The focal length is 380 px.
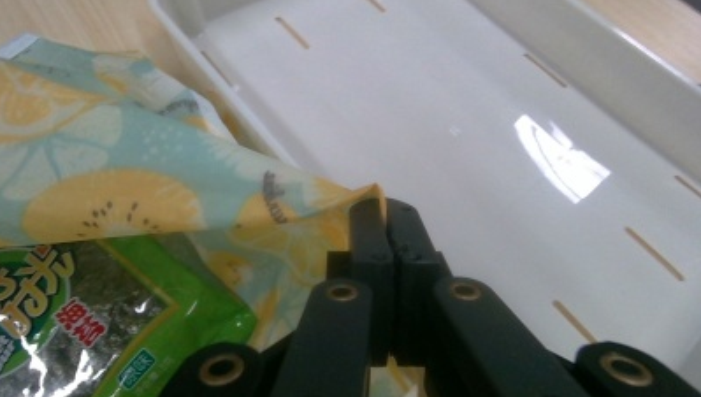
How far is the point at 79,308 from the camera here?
14.4 centimetres

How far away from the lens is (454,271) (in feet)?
0.613

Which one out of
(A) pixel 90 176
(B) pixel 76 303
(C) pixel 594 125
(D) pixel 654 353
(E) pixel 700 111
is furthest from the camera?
(C) pixel 594 125

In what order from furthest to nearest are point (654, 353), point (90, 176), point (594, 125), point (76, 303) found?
point (594, 125) > point (654, 353) > point (76, 303) > point (90, 176)

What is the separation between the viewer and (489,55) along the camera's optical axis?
0.839ft

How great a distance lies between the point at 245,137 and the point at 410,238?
0.437 feet

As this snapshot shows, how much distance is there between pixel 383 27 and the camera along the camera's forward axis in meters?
0.257

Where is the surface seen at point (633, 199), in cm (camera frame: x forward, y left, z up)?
(21.8, -16.0, -0.1)

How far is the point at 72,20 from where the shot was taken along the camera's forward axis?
0.233 m

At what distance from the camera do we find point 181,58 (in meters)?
0.216

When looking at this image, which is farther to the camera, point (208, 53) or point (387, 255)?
point (208, 53)

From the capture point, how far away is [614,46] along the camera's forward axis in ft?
0.731

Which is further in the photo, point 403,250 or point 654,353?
point 654,353

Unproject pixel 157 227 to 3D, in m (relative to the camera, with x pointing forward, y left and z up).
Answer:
(0.109, 0.056, -0.008)

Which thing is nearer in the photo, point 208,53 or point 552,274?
point 552,274

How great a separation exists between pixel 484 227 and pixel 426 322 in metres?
0.137

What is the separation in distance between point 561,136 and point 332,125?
138 mm

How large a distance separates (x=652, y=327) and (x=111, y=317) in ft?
0.795

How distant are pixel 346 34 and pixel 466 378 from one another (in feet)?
0.775

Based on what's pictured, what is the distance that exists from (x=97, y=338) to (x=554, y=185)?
0.757ft

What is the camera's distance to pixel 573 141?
23.1cm

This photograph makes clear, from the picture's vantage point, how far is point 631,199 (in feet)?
0.713

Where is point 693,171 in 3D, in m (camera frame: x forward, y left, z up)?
(0.224, -0.199, 0.016)
